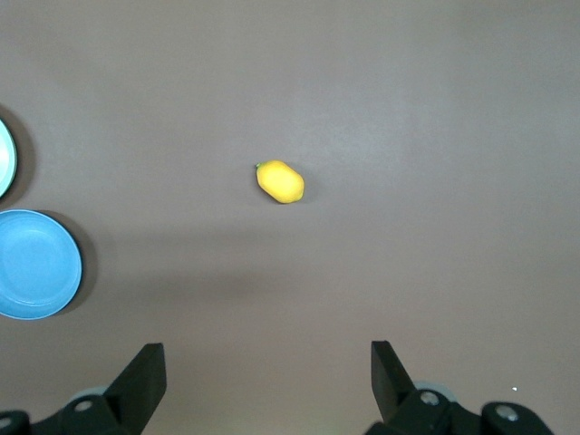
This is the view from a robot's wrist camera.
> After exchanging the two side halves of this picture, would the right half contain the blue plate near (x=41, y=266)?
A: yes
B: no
A: yes
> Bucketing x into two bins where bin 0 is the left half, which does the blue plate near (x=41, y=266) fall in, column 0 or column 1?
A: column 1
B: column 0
B: column 0
